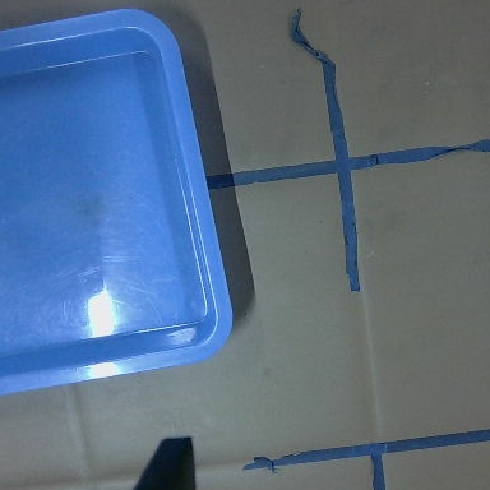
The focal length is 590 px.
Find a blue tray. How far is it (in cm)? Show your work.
Location: (68, 253)
Endpoints: (19, 28), (78, 380)
Apparent size = sqrt((78 - 19)**2 + (380 - 28)**2) = 357 px
Physical size ~ 26.5 cm
Depth = focal length * physical size / apparent size = 590 * 26.5 / 357 = 43.8 cm
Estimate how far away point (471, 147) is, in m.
0.462
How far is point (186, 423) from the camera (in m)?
0.499
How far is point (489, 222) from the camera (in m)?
0.472
